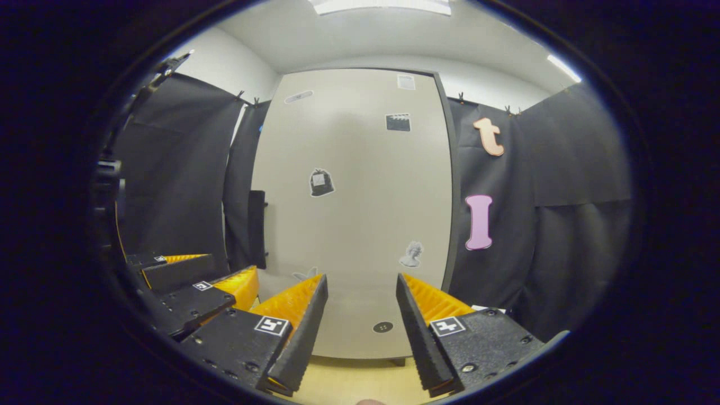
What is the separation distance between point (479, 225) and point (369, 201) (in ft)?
2.20

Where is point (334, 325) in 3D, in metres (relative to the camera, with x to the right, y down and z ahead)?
(-0.036, 0.208, 0.273)

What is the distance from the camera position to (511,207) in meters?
0.65

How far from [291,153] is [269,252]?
0.19 meters

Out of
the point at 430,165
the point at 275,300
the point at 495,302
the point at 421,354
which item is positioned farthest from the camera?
the point at 495,302

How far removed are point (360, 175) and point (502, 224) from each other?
2.596ft

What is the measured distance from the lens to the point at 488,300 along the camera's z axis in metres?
0.66

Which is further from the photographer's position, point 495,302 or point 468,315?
point 495,302

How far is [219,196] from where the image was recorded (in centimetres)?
73.7

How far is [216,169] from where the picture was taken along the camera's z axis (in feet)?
2.30

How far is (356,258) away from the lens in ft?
0.88

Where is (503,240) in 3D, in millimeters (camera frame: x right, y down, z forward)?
(695, 109, 664)

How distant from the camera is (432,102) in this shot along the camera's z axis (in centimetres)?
24.8

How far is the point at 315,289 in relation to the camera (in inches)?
5.35

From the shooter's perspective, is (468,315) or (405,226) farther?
(405,226)

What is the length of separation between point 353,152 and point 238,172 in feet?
2.49

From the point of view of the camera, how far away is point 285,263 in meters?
0.28

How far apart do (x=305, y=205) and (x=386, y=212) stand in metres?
0.12

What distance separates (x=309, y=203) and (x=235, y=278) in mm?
183

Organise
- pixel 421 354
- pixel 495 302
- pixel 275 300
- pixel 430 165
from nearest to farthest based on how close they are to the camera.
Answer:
pixel 421 354
pixel 275 300
pixel 430 165
pixel 495 302

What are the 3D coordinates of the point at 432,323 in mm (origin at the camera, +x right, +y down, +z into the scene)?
(38, 57, 71)

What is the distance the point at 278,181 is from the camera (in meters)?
0.28
